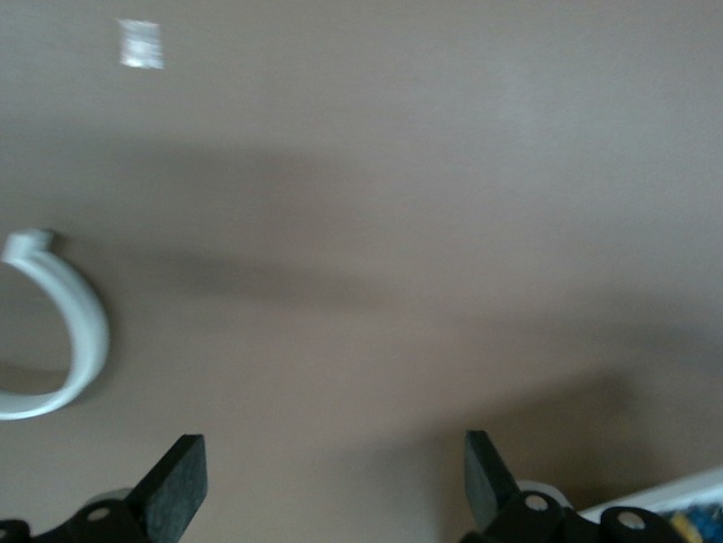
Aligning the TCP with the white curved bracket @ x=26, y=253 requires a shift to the left.
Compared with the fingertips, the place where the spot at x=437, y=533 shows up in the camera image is lower.
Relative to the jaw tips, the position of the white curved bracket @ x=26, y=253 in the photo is higher.
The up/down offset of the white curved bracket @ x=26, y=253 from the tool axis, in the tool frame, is 6cm up.
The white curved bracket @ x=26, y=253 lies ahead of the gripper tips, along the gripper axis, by 17cm.
